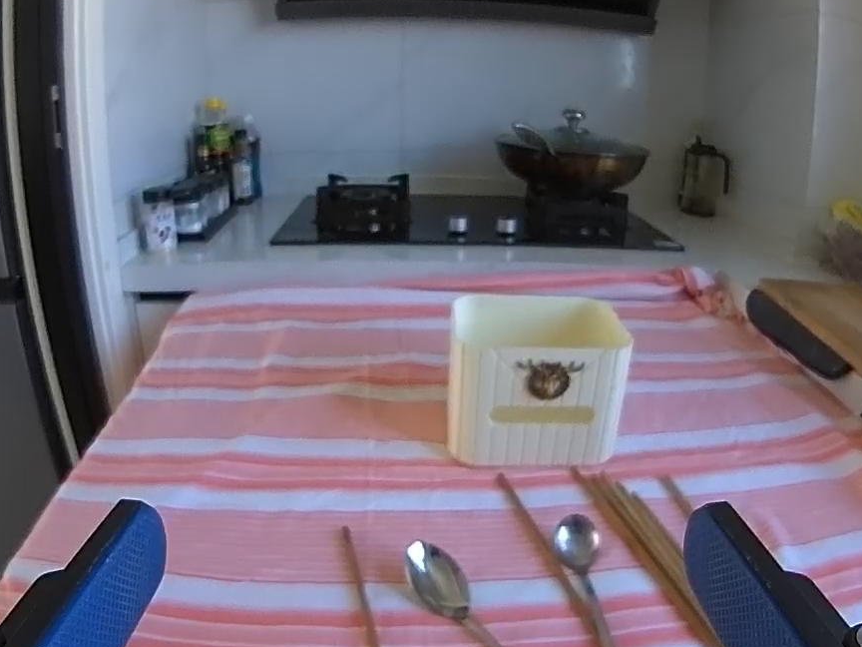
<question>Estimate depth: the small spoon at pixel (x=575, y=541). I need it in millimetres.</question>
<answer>446</answer>
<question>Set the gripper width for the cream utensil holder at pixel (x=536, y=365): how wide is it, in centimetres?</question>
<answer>15.7</answer>
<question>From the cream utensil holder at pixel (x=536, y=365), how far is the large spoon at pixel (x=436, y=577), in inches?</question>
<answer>7.9</answer>
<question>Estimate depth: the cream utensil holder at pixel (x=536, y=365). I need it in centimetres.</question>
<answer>51.9</answer>
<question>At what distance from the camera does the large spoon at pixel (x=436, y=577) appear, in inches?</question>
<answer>16.1</answer>
